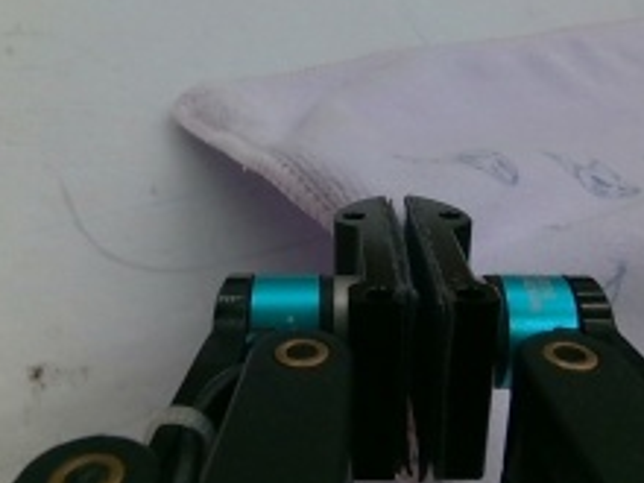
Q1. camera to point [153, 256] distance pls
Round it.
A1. 7 inches

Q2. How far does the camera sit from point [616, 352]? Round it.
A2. 3 inches

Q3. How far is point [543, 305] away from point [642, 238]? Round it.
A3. 5 inches

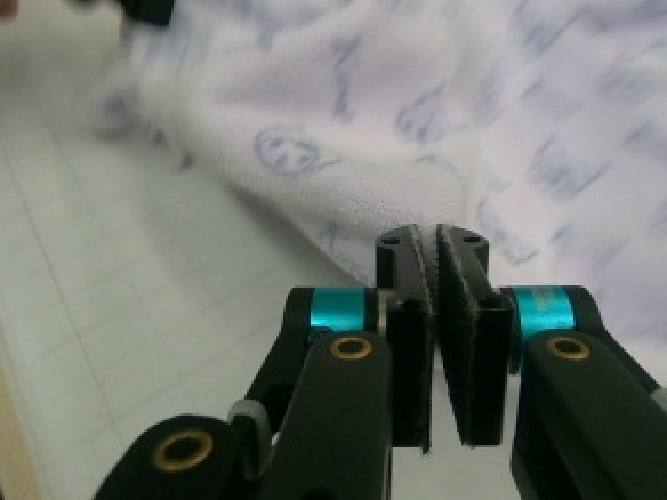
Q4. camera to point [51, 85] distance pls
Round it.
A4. 12 inches

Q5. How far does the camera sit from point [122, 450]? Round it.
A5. 7 inches

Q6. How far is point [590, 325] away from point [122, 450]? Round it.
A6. 6 inches

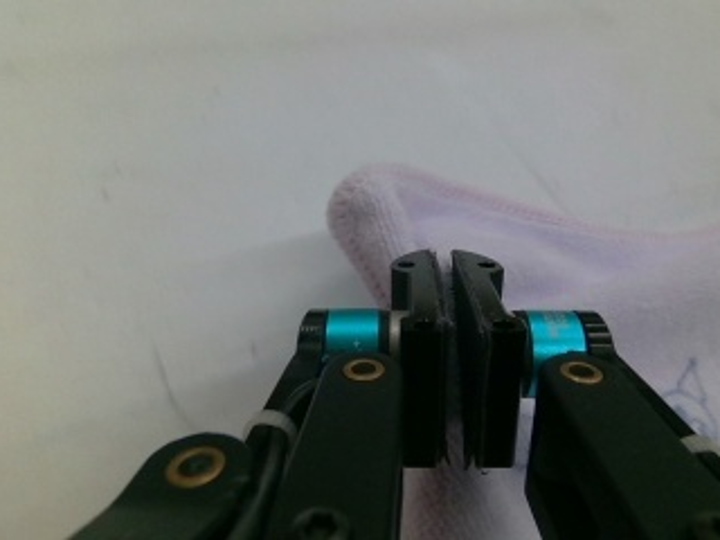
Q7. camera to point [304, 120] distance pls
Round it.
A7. 7 inches

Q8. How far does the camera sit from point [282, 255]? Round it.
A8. 6 inches

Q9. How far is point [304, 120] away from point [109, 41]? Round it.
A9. 3 inches

